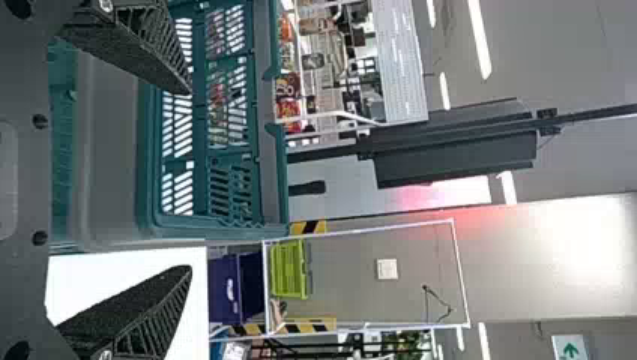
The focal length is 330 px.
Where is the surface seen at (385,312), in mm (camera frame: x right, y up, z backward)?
(387, -840, -2033)

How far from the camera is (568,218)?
1.914m

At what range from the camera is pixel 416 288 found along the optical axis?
79.56 inches

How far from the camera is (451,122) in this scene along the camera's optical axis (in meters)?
1.458

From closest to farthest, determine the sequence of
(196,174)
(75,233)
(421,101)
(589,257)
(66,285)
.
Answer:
(75,233)
(66,285)
(196,174)
(421,101)
(589,257)

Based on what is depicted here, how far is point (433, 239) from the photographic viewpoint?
80.59 inches

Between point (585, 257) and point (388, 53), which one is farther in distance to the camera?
point (585, 257)

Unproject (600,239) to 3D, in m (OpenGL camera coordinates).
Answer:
(1.593, -0.350, -1.861)

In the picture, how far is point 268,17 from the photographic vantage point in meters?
0.556

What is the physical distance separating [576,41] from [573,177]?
104.8 cm

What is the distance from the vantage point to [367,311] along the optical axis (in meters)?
2.057

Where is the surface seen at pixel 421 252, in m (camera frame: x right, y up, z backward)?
(0.617, -0.467, -2.050)

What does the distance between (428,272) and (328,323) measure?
2.313ft

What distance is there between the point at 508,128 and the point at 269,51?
3.895 ft

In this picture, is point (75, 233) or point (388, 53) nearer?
point (75, 233)

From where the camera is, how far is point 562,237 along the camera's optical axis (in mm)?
1901

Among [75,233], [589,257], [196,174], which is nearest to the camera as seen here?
[75,233]

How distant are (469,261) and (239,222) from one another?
1.979 meters

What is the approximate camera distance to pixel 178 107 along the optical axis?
56.3cm

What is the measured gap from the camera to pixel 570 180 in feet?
8.368

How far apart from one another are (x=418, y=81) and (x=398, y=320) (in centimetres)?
141.9

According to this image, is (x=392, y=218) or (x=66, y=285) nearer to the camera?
(x=66, y=285)

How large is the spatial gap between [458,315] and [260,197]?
1874 mm
